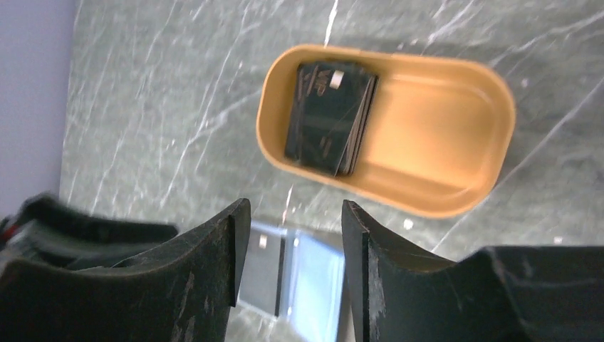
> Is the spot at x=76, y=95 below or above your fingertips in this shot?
above
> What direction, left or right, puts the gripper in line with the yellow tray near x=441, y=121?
right
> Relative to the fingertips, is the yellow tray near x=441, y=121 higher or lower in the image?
higher
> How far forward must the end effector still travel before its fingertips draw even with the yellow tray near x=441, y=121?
9.9 centimetres
